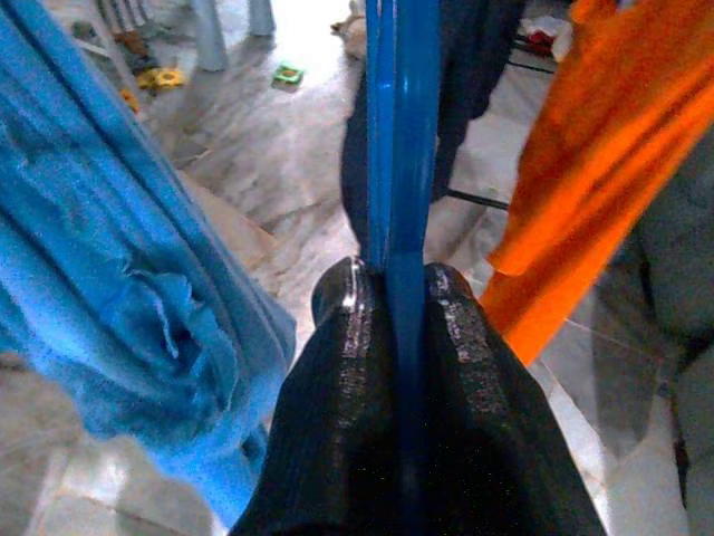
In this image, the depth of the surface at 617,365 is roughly 85.7 centimeters.
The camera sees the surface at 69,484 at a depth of 65.7 centimeters.
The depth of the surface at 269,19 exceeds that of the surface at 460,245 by 31.1 centimeters.
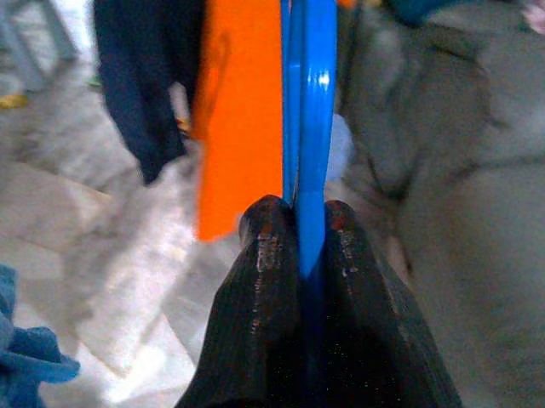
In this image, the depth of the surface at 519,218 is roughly 50.6 centimeters.
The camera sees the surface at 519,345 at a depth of 45.9 centimeters.
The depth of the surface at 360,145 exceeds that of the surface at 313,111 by 106.0 centimeters.
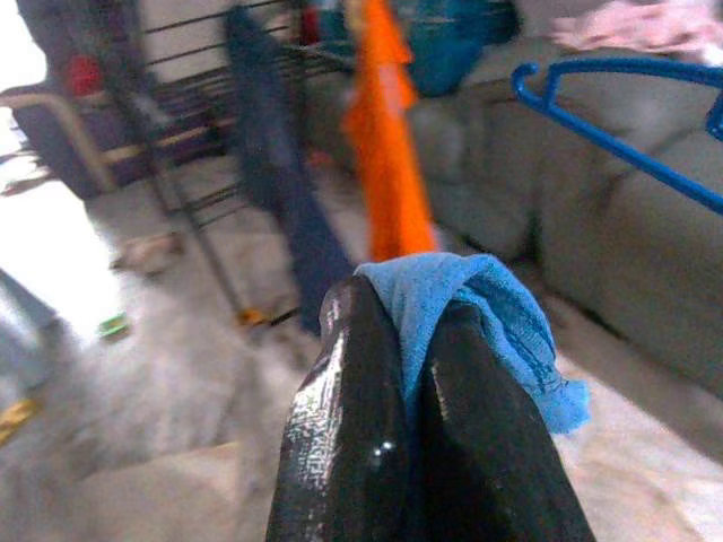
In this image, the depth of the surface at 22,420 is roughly 103.0 centimeters.
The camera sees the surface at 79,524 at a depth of 84.0 centimeters.
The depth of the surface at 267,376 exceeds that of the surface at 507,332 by 94.1 centimeters.
